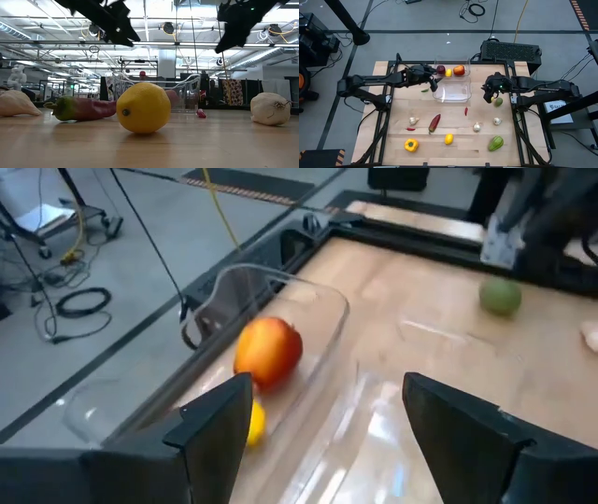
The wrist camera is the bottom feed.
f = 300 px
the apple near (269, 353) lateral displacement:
left: 46 mm
